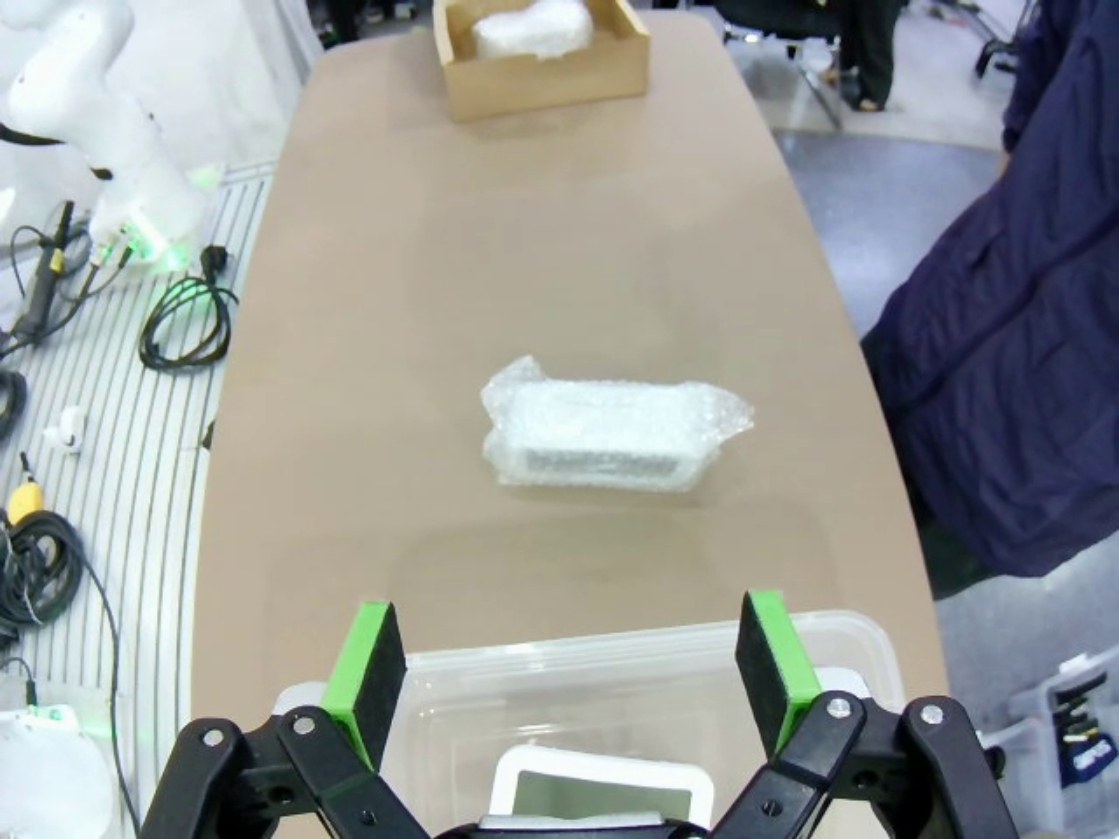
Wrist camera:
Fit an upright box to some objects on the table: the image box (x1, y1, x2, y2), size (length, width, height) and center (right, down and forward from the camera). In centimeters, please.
- bubble wrapped package: [481, 357, 754, 491], [18.7, 6.5, 8.1], [3.6, 1.5, 46.3] cm

